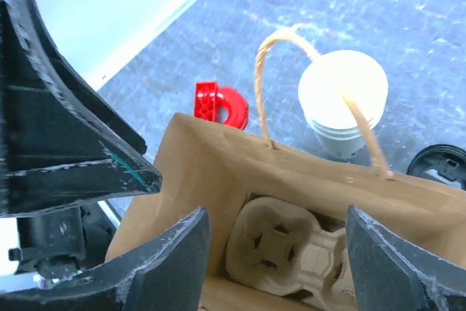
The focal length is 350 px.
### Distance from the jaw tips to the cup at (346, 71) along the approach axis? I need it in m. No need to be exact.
Roughly 0.23 m.

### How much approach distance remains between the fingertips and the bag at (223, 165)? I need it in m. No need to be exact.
Something like 0.14 m.

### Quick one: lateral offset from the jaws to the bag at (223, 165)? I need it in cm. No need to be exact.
About 5 cm to the left.

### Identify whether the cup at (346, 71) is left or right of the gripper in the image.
Right for the cup at (346, 71).

